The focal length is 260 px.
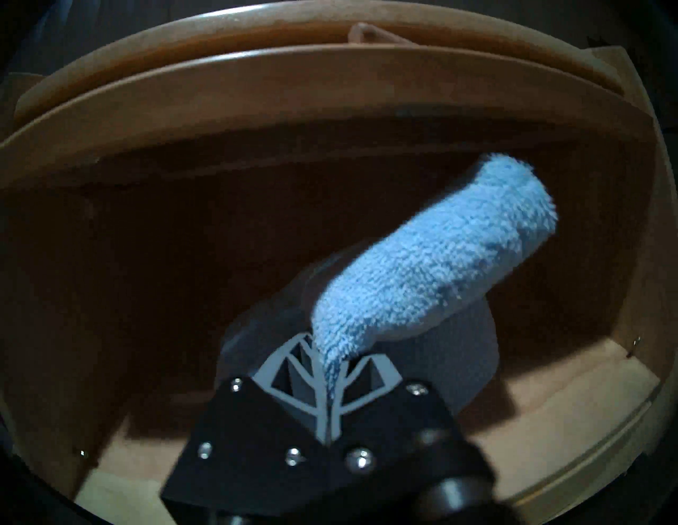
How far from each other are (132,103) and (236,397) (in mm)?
93

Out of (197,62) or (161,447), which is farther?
(161,447)

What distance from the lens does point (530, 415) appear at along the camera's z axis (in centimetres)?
12.3

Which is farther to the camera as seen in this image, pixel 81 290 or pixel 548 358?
pixel 548 358

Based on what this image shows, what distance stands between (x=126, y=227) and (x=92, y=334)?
91mm

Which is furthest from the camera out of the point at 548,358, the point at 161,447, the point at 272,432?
the point at 548,358

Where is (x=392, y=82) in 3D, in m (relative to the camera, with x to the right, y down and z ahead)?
(0.018, -0.055, 0.074)

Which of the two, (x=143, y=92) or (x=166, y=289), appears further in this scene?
(x=166, y=289)

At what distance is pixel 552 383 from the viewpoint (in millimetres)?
138

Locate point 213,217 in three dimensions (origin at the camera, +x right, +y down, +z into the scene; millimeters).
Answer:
(-173, -61, 354)

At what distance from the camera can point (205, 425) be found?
61 mm

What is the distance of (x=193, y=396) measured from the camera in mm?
162

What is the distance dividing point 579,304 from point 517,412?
4.93 inches

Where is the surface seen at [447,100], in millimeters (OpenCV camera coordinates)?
(37, -54, 79)

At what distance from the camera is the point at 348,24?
8.7cm

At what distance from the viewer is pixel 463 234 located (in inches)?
3.42

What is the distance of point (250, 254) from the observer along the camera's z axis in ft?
1.216

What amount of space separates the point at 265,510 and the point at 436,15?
0.169 m

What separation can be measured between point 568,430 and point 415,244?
0.463ft

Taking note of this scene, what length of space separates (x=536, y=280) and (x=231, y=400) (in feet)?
0.904

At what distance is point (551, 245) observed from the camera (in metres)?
0.211

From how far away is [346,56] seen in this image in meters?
0.067

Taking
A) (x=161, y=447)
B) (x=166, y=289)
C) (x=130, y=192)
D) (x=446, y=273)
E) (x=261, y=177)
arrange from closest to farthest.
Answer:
(x=446, y=273) → (x=161, y=447) → (x=130, y=192) → (x=166, y=289) → (x=261, y=177)
